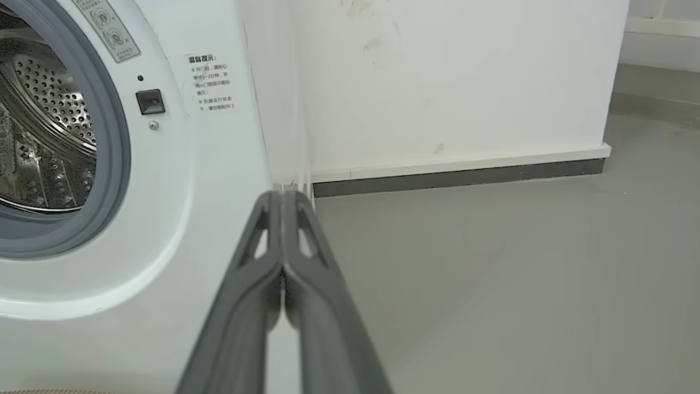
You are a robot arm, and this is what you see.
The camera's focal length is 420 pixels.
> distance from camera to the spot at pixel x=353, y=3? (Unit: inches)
About 35.0 in
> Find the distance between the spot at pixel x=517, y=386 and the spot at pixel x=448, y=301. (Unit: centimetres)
About 18.2 cm
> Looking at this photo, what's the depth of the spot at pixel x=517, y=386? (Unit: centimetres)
About 65.2 cm
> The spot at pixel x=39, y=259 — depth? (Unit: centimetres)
About 45.0 cm
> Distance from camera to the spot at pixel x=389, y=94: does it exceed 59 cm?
Yep
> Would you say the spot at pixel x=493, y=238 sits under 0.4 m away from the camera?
Nope
